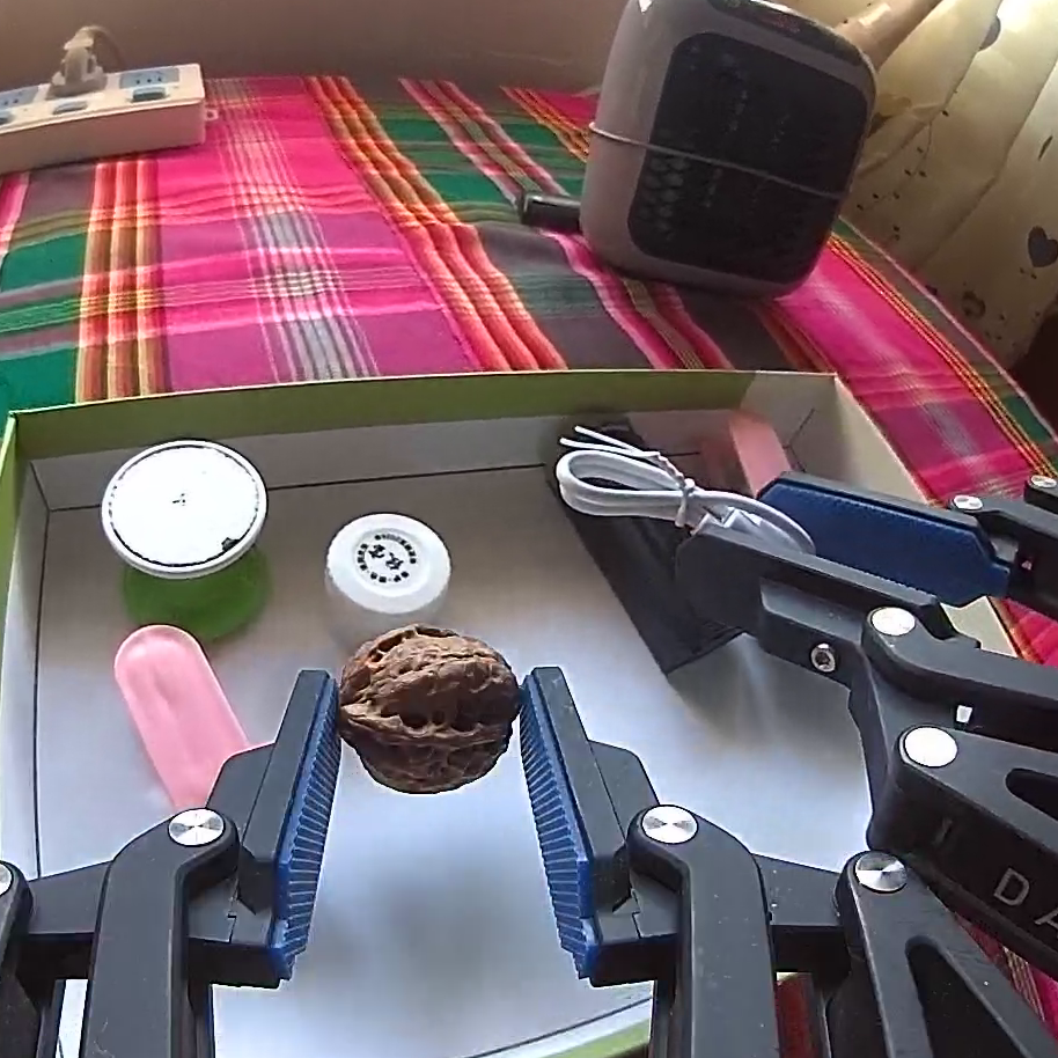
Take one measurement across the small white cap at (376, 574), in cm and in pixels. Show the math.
True size: about 2.8 cm
Edges: (326, 592), (447, 551)
Size in pixels = sqrt((447 - 326)^2 + (592 - 551)^2) = 128 px
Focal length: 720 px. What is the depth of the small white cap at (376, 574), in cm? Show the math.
Depth = focal length * true size / size in pixels = 720 * 2.8 / 128 = 15.7 cm
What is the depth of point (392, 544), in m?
0.155
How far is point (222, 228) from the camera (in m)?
0.265
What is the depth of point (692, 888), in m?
0.066
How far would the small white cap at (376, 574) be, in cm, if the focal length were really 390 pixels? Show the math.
Depth = focal length * true size / size in pixels = 390 * 2.8 / 128 = 8.5 cm
